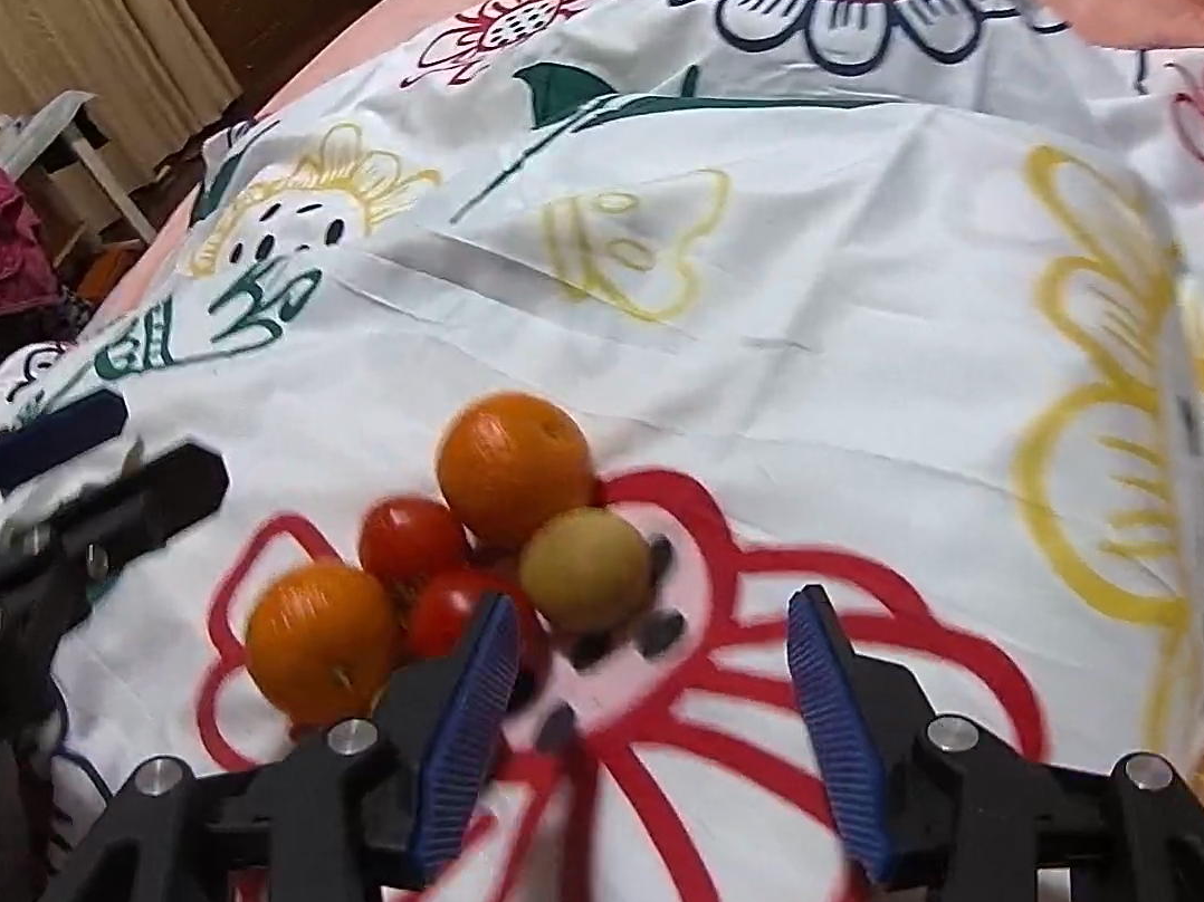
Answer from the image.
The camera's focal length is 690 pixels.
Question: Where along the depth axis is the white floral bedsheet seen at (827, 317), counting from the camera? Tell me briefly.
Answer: About 17.1 cm.

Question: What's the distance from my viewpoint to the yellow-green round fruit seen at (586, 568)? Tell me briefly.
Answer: The depth is 14.7 cm.

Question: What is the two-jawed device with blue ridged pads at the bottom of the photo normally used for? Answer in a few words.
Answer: Gripping and picking up objects

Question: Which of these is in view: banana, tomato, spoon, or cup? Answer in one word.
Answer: Tomato

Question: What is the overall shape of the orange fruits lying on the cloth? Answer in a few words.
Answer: Round, like a ball

